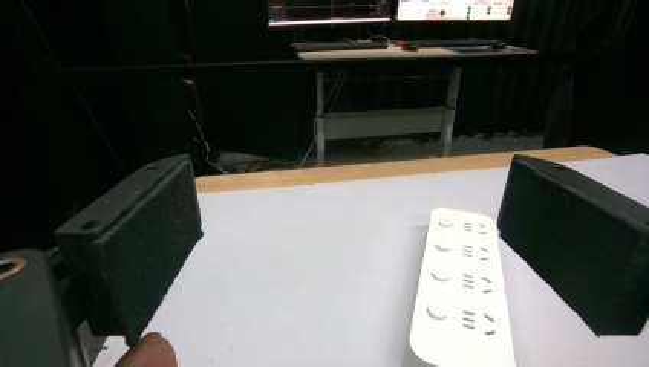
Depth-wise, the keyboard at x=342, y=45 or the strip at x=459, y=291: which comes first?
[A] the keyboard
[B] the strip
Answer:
B
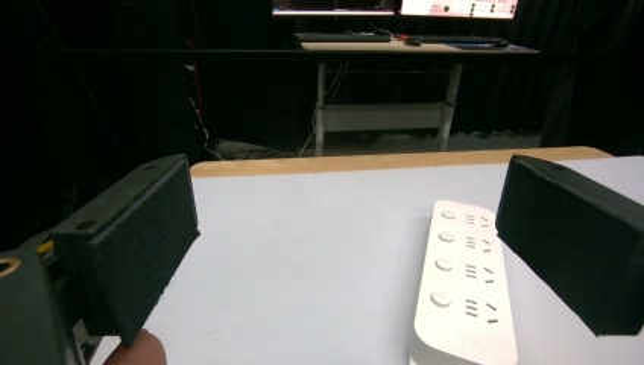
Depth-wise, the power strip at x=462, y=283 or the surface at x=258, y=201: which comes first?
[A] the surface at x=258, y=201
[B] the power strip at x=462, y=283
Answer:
B
